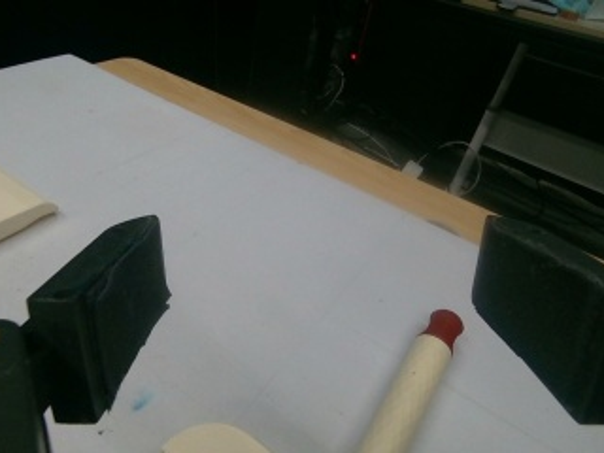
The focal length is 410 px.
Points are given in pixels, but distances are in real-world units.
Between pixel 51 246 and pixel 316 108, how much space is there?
67.60 inches

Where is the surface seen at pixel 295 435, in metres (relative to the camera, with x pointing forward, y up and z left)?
(0.216, -0.110, 0.004)

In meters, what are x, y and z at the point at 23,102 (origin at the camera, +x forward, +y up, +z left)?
(0.440, 0.137, 0.308)

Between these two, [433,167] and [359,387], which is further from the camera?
[433,167]

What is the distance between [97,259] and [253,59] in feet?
5.897

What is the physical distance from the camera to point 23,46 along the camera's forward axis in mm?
1140

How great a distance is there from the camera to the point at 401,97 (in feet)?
5.952

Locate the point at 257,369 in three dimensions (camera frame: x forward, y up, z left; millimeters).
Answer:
(242, -84, 26)

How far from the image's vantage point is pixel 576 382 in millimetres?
72

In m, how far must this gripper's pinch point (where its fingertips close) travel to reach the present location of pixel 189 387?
0.156

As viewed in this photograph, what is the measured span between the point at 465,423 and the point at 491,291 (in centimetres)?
18.0

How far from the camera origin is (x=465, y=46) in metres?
1.507

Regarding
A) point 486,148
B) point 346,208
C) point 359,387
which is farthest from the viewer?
point 486,148

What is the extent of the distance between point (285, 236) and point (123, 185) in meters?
0.152

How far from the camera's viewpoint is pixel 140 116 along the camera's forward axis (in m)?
0.454

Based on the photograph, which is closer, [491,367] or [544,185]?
[491,367]

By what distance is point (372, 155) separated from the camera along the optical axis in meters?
1.883

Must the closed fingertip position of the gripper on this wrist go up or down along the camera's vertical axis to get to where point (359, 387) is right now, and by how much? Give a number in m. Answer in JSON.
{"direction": "down", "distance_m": 0.089}

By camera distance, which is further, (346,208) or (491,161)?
(491,161)

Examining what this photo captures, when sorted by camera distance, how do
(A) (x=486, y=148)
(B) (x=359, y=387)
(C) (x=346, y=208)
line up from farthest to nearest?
(A) (x=486, y=148)
(C) (x=346, y=208)
(B) (x=359, y=387)

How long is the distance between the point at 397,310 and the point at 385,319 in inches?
0.54

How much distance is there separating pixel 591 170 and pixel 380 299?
4.887 ft

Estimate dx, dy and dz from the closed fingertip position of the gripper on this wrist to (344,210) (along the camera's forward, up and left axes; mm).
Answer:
(261, 21, -34)

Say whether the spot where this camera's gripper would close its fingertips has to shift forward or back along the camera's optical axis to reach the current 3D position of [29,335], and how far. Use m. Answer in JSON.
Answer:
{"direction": "back", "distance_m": 0.049}

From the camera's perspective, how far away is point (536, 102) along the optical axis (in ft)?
4.645

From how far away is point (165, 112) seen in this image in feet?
1.541

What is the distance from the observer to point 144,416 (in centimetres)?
21.0
